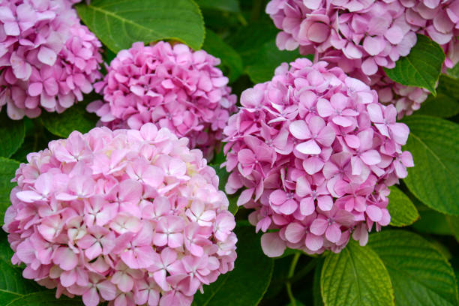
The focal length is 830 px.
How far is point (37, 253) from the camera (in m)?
0.566
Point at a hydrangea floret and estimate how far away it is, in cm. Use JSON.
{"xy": [315, 157], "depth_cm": 62.5}
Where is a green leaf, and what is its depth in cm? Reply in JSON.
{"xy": [419, 65], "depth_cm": 71.8}
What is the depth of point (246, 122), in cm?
65.3
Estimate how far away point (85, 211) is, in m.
0.562
